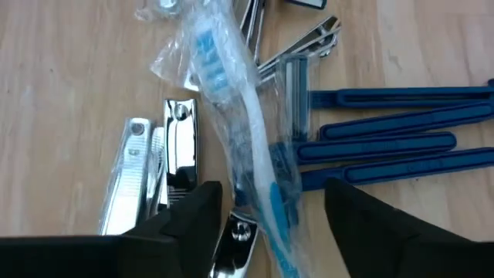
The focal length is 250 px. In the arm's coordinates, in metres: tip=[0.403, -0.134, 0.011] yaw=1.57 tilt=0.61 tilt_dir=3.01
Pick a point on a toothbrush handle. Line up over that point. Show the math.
Toothbrush handle: at (262, 185)
Where the gripper would land: (272, 185)
Error right in the image: about -0.005 m
Error up in the image: about -0.001 m
Image right, in the arm's axes = (cos(yaw), sin(yaw)) = (cos(1.57), sin(1.57)) = (0.001, 1.000)
Image up, in the arm's axes = (-sin(yaw), cos(yaw)) = (-1.000, 0.001)
Move = error right * image right + error up * image up = -0.005 * (0.001, 1.000) + (-0.001) * (-1.000, 0.001) = (0.001, -0.005) m
New position = tip + move = (0.403, -0.134) + (0.001, -0.005) = (0.404, -0.139) m
Distance to move = sqrt(0.001^2 + (-0.005)^2) = 0.005 m
Lined up before the move (within 0.02 m)? 0.005 < 0.02, so yes
